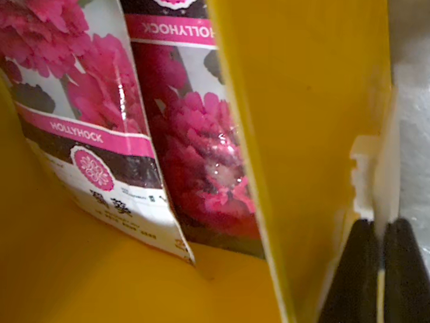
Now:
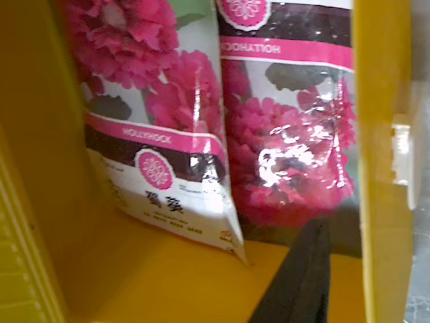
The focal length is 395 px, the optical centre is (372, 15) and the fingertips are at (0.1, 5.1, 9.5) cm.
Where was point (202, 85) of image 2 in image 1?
[123, 77]
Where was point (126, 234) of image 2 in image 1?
[77, 233]
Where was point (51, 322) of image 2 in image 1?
out of view
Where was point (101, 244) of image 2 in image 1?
[48, 245]
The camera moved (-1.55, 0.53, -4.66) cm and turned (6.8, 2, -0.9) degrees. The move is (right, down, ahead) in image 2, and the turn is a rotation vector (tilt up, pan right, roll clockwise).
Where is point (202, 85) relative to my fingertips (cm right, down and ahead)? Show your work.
In image 1: (123, 77)
Lens distortion: small
With the camera's turn undone = (123, 77) rotated by (-6.8, -2, 0.9) degrees = (95, 124)
Parallax in x = 95 - 202 = -107 px
Pixels from centre = 95 - 372 = -277 px
Depth = (focal length * move right - pixels from centre * move ahead) / parallax = (395 * (-1.55) - (-277) * (-4.66)) / (-107) = (-612.25 - 1290.82) / (-107) = -1903.07 / (-107) = 17.8 cm
Right of the camera ≈ -7.7 cm
Down from the camera ≈ 3.0 cm
From the fingertips = (right, down, depth) - fingertips = (-7.7, 3.0, 17.8) - (0.1, 5.1, 9.5) = (-7.8, -2.1, 8.3) cm
If I closed now, would that point be between the fingertips? no
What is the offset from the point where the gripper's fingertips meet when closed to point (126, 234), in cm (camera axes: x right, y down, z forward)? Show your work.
In image 1: (77, 233)
Lens distortion: small
With the camera's turn undone = (77, 233) rotated by (-6.8, -2, 0.9) degrees = (26, 301)
Parallax in x = 26 - 126 = -100 px
Pixels from centre = 26 - 372 = -346 px
Depth = (focal length * move right - pixels from centre * move ahead) / parallax = (395 * (-1.55) - (-346) * (-4.66)) / (-100) = (-612.25 - 1612.36) / (-100) = -2224.61 / (-100) = 22.2 cm
Right of the camera ≈ -13.9 cm
Down from the camera ≈ 11.5 cm
From the fingertips = (right, down, depth) - fingertips = (-13.9, 11.5, 22.2) - (0.1, 5.1, 9.5) = (-14.0, 6.4, 12.7) cm
If I closed now, would that point be between the fingertips? no
